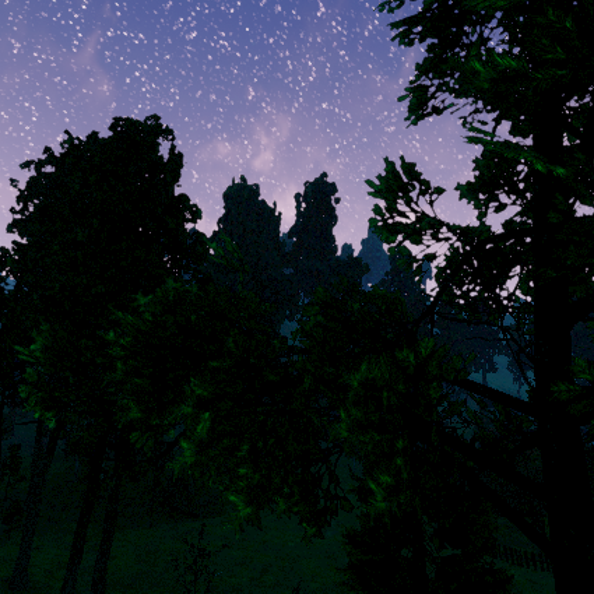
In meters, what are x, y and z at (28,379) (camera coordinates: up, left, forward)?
(-0.76, 2.63, 4.47)

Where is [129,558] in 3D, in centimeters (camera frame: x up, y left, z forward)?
(-2322, 1529, 4378)

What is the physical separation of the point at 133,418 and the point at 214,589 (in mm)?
41202

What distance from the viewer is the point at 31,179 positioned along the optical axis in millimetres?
54524

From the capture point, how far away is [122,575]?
133 feet

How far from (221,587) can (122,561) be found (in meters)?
10.8

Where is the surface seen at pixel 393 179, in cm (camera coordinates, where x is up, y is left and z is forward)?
(131, -104, 472)

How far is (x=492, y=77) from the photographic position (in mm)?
1875

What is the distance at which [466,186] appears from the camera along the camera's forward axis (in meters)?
6.02

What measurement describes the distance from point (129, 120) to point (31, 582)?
3592cm

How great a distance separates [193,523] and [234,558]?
446 inches

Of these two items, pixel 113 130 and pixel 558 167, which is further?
pixel 113 130

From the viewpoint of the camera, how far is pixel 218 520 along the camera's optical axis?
55.5 meters

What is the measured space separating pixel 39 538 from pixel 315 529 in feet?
180

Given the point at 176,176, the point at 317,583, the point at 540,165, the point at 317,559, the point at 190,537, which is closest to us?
the point at 540,165

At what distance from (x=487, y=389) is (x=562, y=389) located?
5.32ft

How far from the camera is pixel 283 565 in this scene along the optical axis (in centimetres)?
4342

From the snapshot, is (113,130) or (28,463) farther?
(28,463)

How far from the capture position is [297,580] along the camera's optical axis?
40.5m

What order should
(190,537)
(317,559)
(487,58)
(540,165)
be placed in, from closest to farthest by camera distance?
(540,165) → (487,58) → (317,559) → (190,537)

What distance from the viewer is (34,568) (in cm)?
3985

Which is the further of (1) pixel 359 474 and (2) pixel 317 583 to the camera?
(1) pixel 359 474

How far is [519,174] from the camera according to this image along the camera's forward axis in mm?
5481
